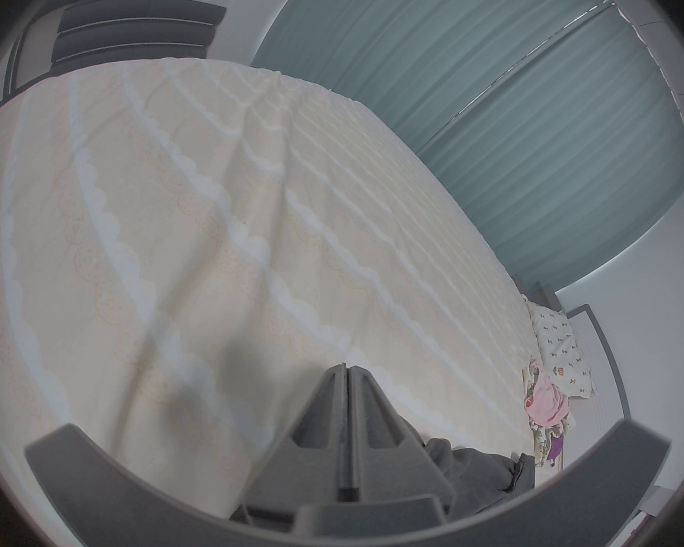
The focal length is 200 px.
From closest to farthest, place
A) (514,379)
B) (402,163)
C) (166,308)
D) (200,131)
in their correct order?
(166,308) → (200,131) → (514,379) → (402,163)

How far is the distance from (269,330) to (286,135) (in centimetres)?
25.4

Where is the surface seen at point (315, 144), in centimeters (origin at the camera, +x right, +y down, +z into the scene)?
(-4.4, -21.1, 29.1)

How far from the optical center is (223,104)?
0.206 m

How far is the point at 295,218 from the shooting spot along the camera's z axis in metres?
0.181

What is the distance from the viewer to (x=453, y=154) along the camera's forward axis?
111.7cm

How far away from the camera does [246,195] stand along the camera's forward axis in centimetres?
15.5

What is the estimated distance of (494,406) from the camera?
0.248 metres

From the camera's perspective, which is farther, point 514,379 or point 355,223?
point 514,379

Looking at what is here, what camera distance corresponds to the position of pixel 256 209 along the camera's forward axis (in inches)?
6.03

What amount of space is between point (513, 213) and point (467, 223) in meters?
0.716

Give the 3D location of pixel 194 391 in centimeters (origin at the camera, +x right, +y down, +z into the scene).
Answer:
(-7.6, 6.1, 8.1)

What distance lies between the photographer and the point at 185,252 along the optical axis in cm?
10.5

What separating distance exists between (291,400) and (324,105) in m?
0.666

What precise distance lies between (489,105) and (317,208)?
151.1cm

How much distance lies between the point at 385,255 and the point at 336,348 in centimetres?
14.1

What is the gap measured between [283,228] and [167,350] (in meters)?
0.123

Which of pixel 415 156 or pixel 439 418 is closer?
pixel 439 418

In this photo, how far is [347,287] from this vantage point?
18.1 cm

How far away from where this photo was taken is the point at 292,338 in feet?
0.423

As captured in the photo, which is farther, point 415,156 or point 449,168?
point 449,168

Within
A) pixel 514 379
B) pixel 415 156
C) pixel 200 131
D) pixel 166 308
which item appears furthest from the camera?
pixel 415 156

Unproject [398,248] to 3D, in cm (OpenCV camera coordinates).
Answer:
(8.0, -3.5, 27.5)
